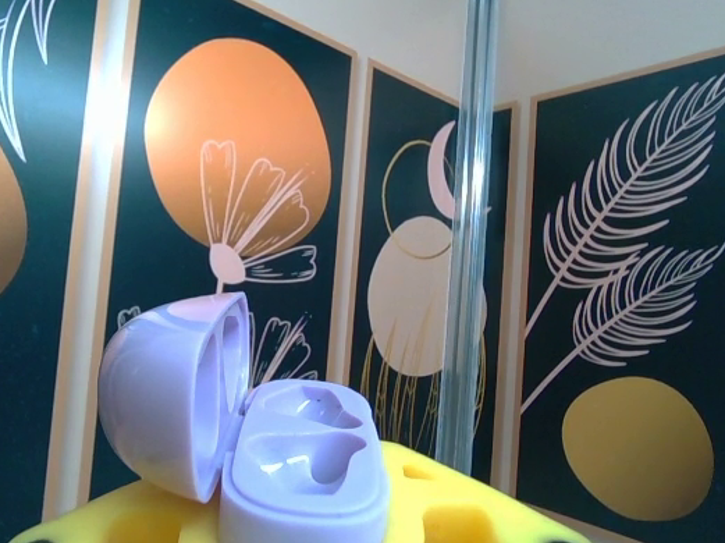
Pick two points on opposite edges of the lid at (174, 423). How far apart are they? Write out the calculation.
Real size: about 2.6 cm
Opposite edges: (174, 302), (174, 493)
Apparent size = 493 - 302 = 191 px
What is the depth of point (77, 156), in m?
0.542
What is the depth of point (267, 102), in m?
0.684
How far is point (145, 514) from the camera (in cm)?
6.9
